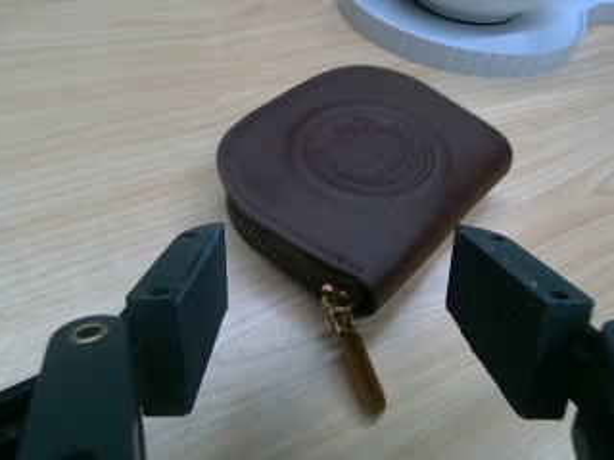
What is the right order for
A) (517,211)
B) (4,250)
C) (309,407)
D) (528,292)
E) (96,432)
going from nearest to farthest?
(96,432) → (528,292) → (309,407) → (4,250) → (517,211)

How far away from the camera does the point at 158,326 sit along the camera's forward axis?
6.9 cm

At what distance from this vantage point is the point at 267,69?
0.770ft

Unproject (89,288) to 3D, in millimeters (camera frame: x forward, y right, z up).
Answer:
(141, -75, -20)

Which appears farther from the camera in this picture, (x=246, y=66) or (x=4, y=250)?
(x=246, y=66)

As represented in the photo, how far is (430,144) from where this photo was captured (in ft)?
0.531

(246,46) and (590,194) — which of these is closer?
(590,194)

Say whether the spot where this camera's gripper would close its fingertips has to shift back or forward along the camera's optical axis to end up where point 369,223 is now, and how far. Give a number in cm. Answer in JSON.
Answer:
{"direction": "forward", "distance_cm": 2.3}

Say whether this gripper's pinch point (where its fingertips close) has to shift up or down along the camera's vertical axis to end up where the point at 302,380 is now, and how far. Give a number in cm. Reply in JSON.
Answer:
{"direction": "down", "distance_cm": 3.9}

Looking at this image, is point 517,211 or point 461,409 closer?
point 461,409

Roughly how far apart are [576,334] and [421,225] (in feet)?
0.245

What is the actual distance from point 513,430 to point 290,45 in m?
0.228

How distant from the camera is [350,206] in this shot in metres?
0.140

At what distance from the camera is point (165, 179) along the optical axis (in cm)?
17.5

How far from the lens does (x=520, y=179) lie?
0.198 metres

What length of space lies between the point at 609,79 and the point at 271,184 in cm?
25.1

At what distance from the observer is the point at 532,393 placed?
7.3 centimetres

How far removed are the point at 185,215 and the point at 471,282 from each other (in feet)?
0.370

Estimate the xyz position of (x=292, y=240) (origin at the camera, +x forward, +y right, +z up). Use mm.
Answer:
(131, -5, -3)

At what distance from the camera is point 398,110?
174 millimetres

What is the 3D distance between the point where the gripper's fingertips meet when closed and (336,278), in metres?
0.017

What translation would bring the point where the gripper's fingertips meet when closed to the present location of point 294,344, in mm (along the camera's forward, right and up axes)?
(23, -12, -30)

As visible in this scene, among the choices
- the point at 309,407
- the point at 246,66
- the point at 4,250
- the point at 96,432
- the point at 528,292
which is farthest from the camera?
the point at 246,66

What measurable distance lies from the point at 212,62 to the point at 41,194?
119 millimetres

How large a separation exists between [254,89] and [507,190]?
136mm

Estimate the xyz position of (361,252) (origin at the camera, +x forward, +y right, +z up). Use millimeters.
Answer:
(130, 17, -7)

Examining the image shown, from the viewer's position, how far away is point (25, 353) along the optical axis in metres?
0.125
